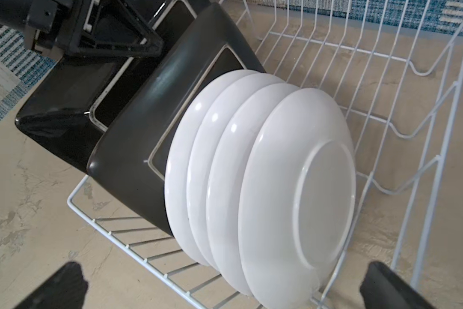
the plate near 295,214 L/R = right
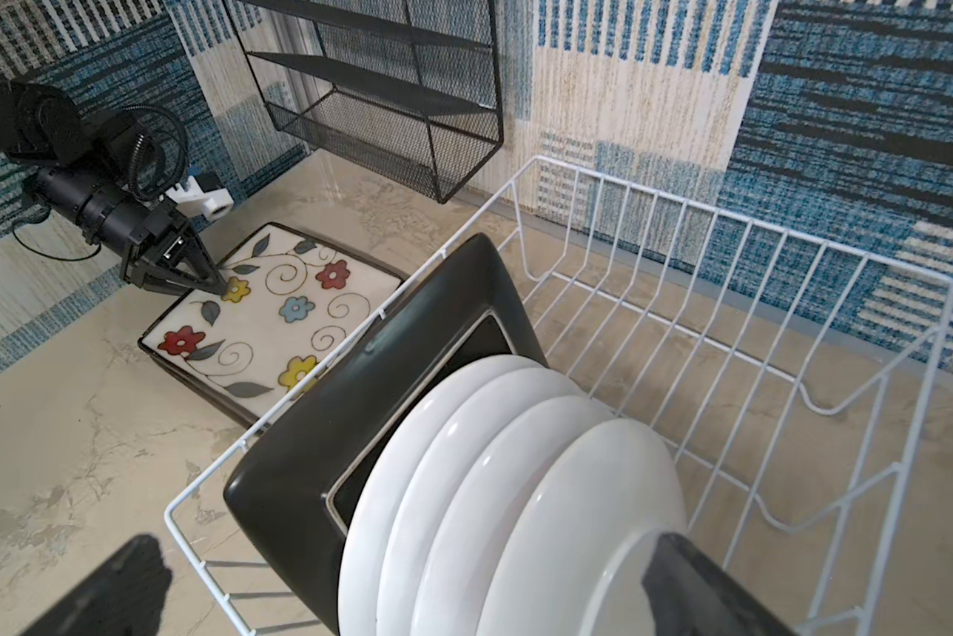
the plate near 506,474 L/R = right
